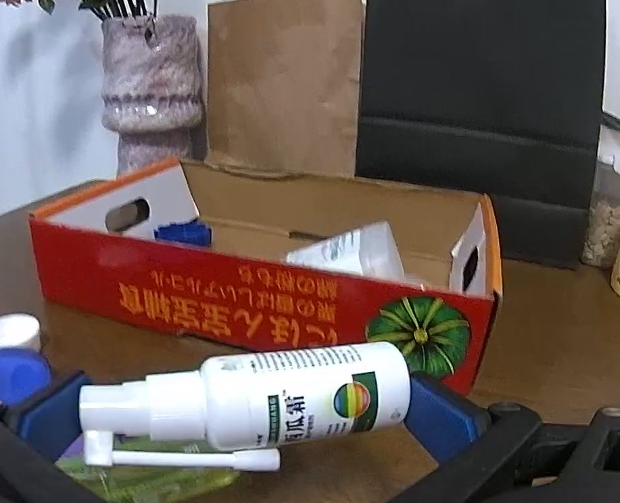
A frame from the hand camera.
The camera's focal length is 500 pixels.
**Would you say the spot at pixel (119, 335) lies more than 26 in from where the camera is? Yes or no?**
no

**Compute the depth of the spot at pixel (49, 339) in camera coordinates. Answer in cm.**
~31.2 cm

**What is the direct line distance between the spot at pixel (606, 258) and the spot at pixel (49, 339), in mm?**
~541 mm

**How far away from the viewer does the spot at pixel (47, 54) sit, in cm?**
~72.4 cm

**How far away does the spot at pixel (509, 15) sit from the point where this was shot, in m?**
~0.432 m

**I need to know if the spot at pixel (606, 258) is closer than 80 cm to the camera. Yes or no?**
yes

